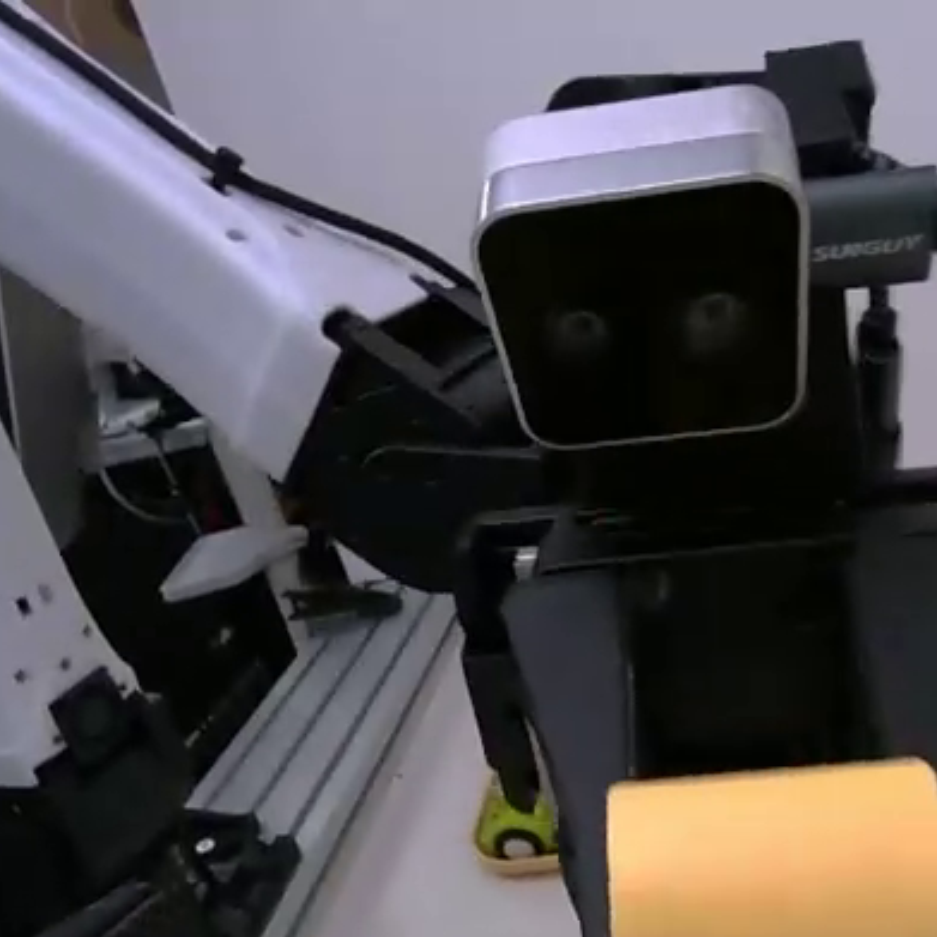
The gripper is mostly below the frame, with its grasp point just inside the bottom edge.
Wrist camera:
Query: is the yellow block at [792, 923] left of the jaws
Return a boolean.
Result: false
